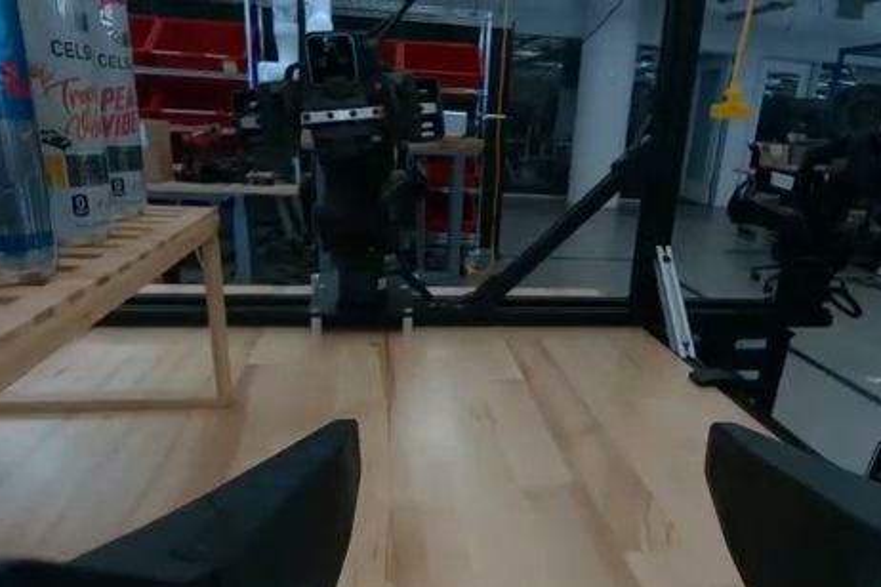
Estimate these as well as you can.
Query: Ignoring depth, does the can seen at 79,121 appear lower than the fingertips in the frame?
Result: nope
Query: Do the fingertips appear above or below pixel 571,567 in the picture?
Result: above
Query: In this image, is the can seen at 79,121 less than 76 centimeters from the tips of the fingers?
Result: yep
